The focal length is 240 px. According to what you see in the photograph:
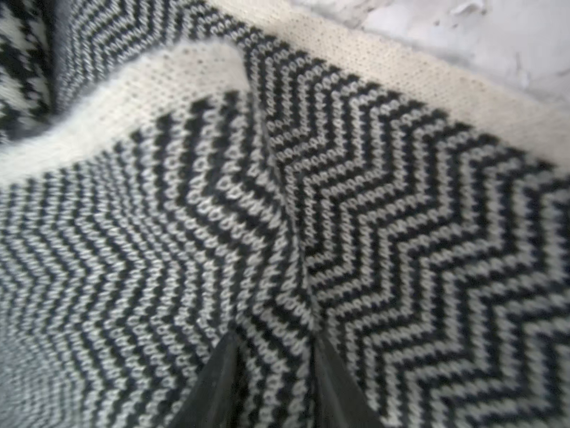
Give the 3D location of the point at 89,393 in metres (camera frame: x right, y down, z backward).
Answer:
(-0.085, 0.072, -0.096)

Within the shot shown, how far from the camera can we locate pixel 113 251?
3.75 inches

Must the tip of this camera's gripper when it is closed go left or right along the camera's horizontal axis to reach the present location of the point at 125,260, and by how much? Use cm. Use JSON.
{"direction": "left", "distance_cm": 6.0}

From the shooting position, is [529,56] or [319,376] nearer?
[319,376]

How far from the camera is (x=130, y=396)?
0.09 metres

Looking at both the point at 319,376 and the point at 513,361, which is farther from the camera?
the point at 513,361

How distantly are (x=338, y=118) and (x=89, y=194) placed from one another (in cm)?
11.1

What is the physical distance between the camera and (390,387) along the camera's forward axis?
101 mm

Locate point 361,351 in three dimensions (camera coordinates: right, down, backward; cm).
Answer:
(3.2, 5.4, -10.4)

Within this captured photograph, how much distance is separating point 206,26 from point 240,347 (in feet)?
0.46

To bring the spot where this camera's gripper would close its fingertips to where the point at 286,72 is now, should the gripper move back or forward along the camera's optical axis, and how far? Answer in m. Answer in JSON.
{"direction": "forward", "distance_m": 0.019}

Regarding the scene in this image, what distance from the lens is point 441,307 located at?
100 millimetres

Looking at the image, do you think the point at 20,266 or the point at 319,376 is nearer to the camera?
the point at 319,376

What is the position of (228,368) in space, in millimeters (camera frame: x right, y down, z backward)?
(-17, 44, -72)

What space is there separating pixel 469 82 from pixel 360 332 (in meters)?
0.10

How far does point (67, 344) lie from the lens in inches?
3.90

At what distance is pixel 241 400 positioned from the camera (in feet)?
0.24

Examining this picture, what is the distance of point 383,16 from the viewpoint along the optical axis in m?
0.11

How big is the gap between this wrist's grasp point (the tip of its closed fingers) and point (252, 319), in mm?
15

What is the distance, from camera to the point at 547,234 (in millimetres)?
88

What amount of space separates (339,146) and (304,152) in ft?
0.05

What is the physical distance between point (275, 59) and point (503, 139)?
98mm

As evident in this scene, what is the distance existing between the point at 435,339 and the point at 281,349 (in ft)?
0.21

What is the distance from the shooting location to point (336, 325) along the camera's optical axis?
106 millimetres

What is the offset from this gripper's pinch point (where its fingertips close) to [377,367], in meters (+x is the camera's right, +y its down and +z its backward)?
(0.045, 0.009, -0.007)
